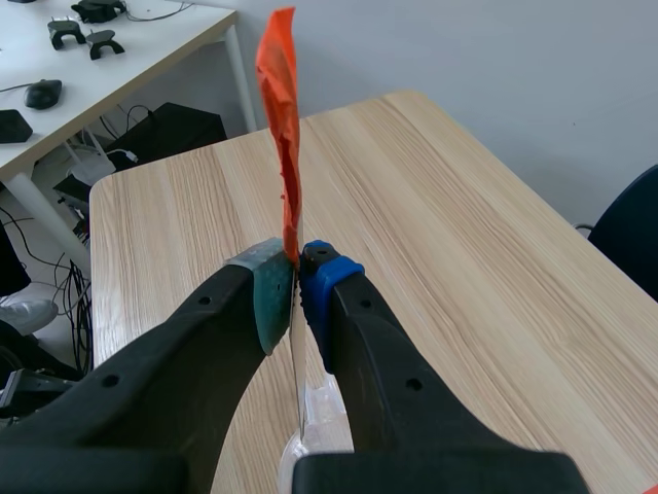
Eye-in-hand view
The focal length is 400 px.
Q: Estimate how far from the lens the spot at (x=180, y=432) is.
A: 0.073 m
Q: For this image, determine the depth of the spot at (x=374, y=425).
A: 0.067 m
Q: How far into the scene is the spot at (x=150, y=217), counting from the camera?
A: 0.583 m
Q: Is the spot at (x=561, y=434) out past 0.7 m from the camera? Answer yes or no.
A: No
